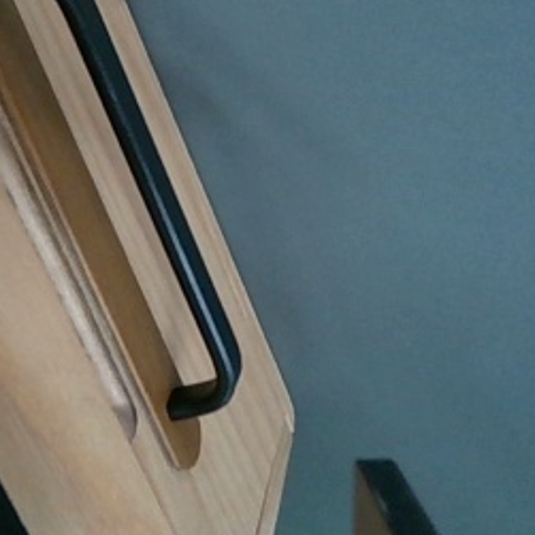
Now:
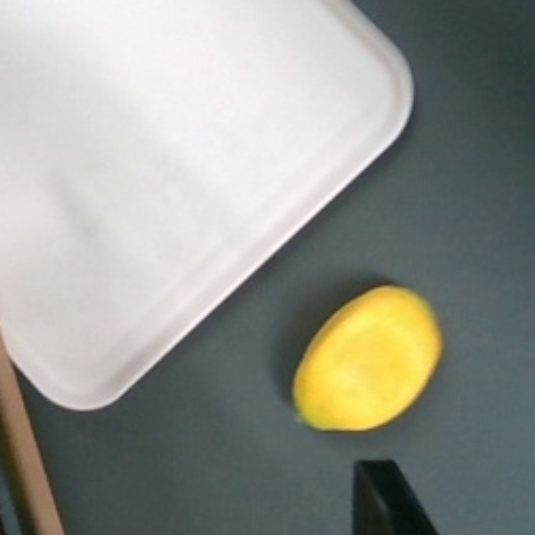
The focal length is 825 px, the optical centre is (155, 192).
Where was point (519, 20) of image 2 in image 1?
out of view
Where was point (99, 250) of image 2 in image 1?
out of view
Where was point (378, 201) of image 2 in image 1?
out of view
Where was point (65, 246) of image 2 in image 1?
out of view
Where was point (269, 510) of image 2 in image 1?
out of view
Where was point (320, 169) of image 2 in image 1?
out of view
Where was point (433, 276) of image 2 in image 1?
out of view
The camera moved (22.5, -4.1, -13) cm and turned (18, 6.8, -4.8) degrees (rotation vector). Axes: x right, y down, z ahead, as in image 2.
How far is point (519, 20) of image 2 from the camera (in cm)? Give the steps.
Same point in image 1: out of view, so can't triangulate
Estimated depth ≈ 41.7 cm
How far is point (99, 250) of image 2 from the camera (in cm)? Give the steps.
Same point in image 1: out of view, so can't triangulate
Estimated depth ≈ 46.5 cm
